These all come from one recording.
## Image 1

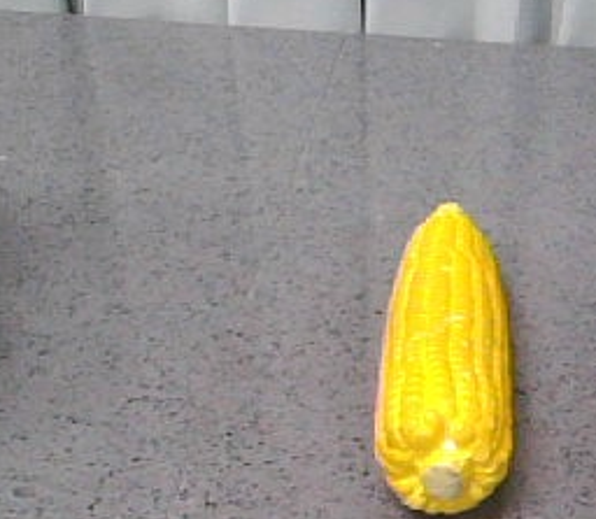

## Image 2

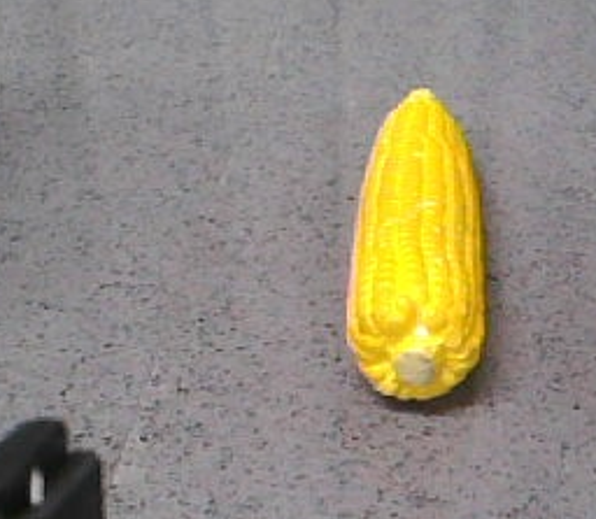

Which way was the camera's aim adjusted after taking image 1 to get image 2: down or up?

down

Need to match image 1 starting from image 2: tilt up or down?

up

